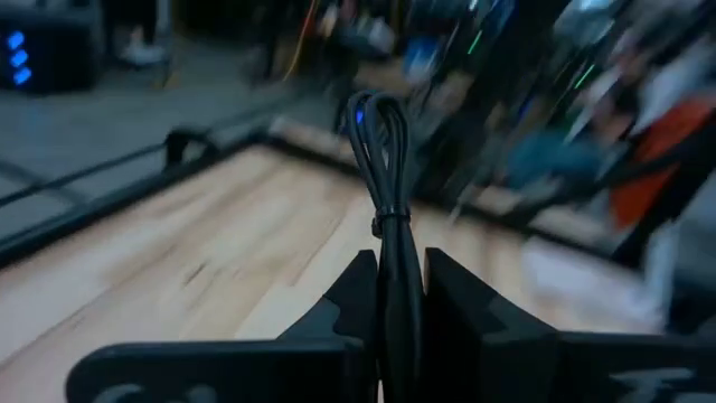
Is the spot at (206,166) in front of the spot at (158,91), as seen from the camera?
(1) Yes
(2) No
1
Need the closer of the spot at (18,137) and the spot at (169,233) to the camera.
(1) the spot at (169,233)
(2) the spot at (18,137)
1
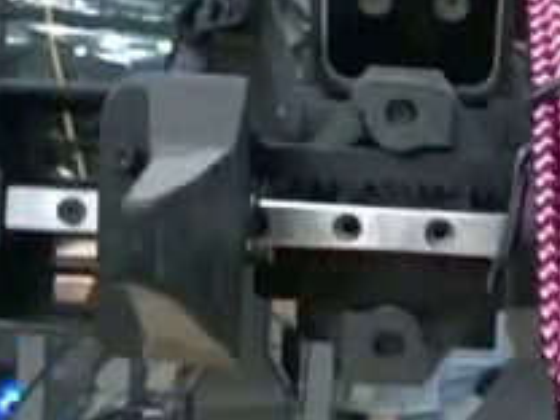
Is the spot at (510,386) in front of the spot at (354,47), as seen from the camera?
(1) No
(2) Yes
2
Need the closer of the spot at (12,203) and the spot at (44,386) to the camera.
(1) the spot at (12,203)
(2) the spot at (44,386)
1
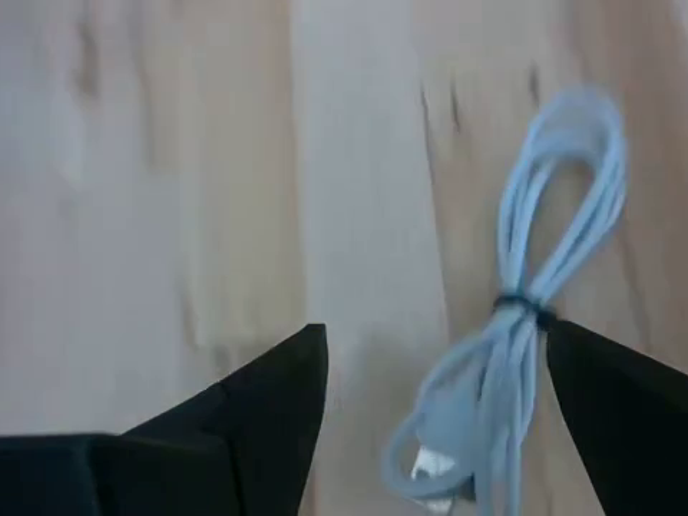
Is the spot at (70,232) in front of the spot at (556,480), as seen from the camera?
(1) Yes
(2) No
2
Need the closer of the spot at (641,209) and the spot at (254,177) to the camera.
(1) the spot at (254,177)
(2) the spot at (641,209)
2
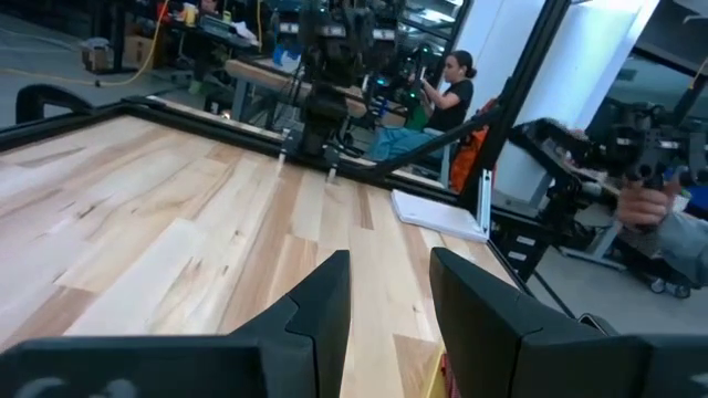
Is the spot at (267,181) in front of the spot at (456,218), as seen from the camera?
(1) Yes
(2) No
1
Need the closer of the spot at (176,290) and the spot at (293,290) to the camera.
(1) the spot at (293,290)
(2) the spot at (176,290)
1
